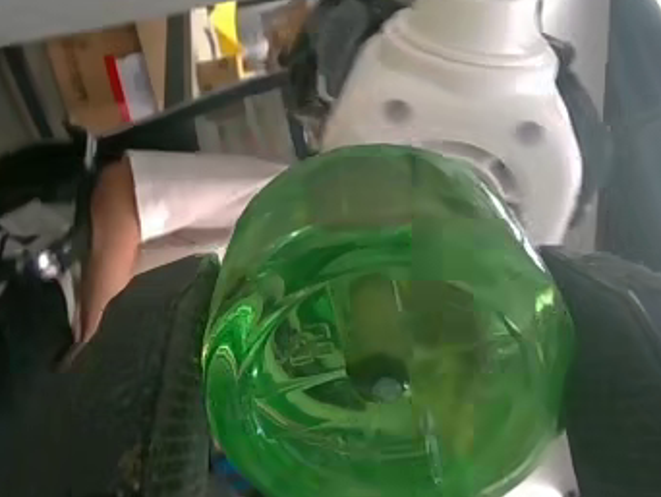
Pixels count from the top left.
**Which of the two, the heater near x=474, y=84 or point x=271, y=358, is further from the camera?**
The heater near x=474, y=84.

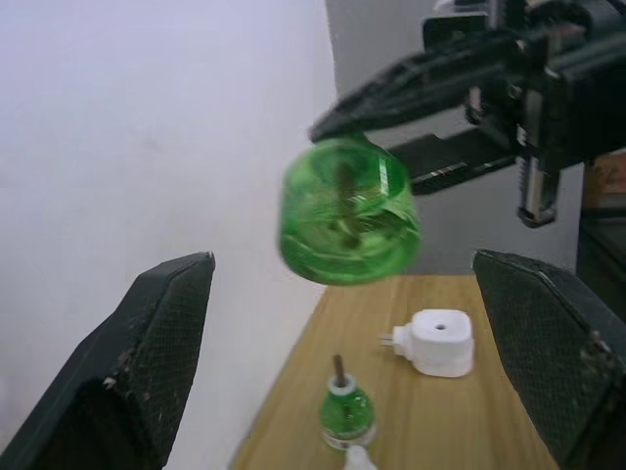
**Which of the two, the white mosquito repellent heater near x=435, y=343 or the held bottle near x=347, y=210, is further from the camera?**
The white mosquito repellent heater.

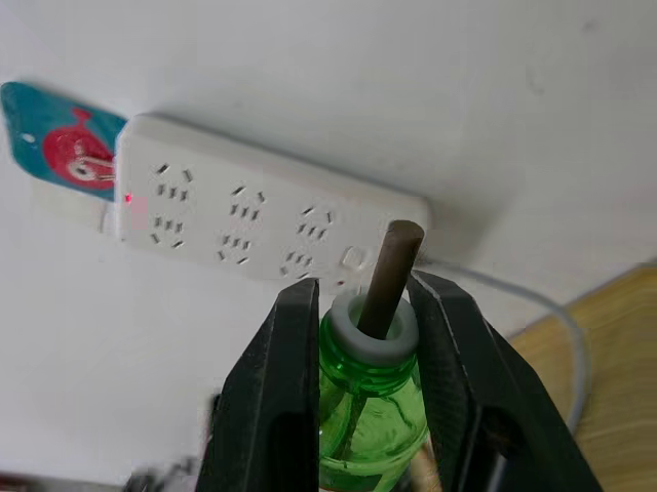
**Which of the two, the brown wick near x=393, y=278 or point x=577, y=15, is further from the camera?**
Point x=577, y=15.

